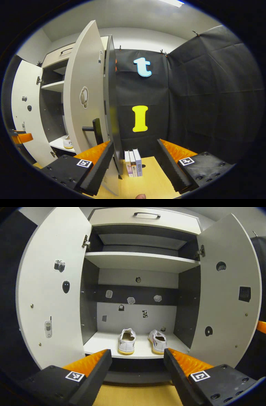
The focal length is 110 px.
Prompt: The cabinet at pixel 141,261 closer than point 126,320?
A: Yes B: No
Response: A

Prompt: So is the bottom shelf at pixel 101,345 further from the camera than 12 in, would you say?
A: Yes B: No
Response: A

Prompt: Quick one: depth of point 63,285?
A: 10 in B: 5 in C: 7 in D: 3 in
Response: A

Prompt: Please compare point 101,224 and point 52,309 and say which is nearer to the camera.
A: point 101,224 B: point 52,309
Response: B

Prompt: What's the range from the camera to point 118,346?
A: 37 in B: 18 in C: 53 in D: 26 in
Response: B

